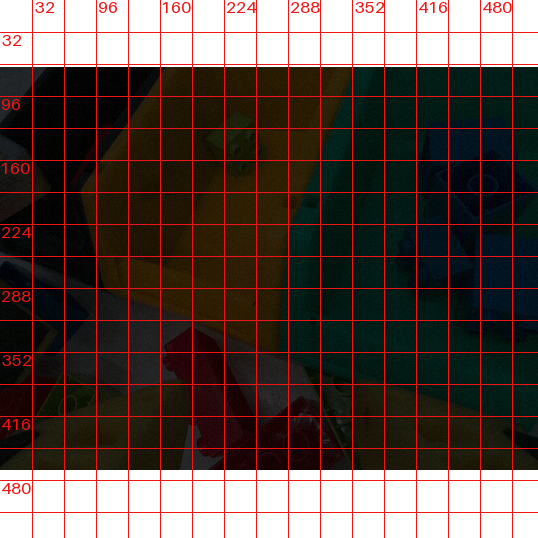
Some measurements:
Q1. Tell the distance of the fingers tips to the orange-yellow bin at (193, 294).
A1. 9.9 cm.

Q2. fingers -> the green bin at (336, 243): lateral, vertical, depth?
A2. 3.5 cm to the right, 1.1 cm up, 9.2 cm forward.

